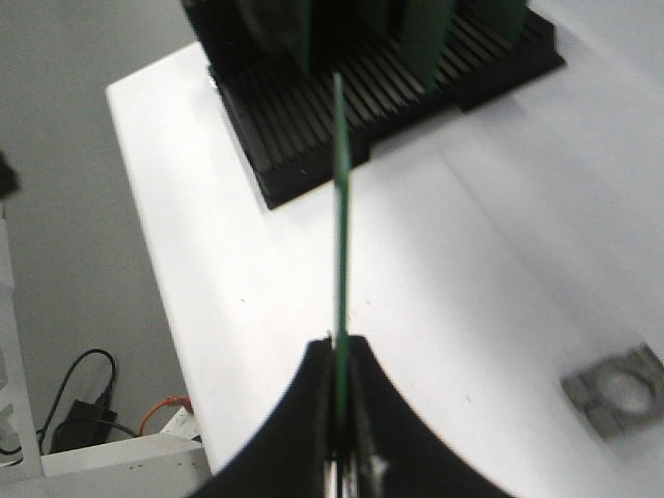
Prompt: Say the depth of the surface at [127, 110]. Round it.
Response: The surface at [127, 110] sits about 52 centimetres away.

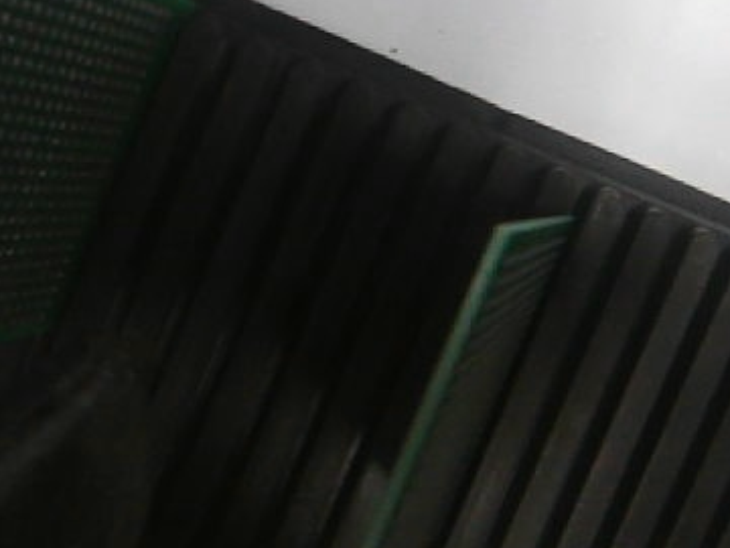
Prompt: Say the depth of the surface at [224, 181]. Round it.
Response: The surface at [224, 181] sits about 17 centimetres away.

